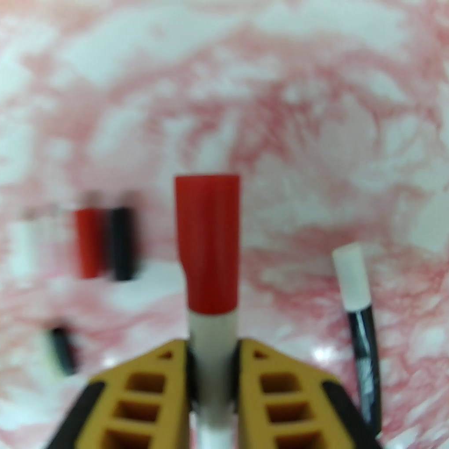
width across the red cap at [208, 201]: 1.6 cm
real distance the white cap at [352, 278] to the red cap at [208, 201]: 9.4 cm
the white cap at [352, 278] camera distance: 12.7 cm
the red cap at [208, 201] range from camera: 7.2 cm
